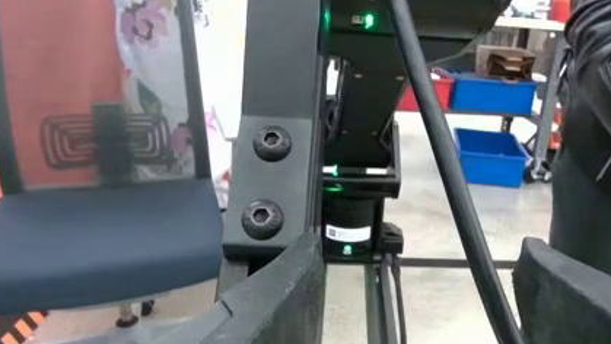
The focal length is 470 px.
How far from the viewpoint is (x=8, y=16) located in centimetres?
105.0

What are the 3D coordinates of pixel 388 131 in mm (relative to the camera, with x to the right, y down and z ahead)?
(70, -33, 389)

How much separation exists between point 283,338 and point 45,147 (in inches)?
47.27

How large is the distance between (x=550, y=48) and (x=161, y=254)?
2.509 m

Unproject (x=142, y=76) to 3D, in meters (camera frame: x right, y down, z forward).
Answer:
(-0.379, -0.225, 1.180)

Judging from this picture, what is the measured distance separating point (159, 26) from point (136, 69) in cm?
11.4

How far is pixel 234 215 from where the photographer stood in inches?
4.42

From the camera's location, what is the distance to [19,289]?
0.907 metres

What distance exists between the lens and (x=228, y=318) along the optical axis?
0.228 ft

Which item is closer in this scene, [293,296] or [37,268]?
[293,296]

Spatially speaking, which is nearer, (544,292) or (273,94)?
(544,292)

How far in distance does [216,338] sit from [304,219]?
0.178 feet

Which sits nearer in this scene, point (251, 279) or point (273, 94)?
point (251, 279)

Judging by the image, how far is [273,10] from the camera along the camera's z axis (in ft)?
0.402

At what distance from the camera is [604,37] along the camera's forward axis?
15.79 inches

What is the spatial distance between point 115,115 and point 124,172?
0.450 feet

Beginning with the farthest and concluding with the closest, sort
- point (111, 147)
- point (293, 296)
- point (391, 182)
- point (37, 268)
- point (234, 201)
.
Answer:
point (111, 147) → point (37, 268) → point (391, 182) → point (234, 201) → point (293, 296)

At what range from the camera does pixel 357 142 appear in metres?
0.393

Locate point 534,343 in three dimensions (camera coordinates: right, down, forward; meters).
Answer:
(0.045, 0.034, 0.087)

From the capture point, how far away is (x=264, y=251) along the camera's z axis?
112mm

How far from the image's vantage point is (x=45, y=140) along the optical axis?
1128 millimetres

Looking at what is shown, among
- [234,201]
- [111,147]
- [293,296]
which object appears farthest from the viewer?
[111,147]
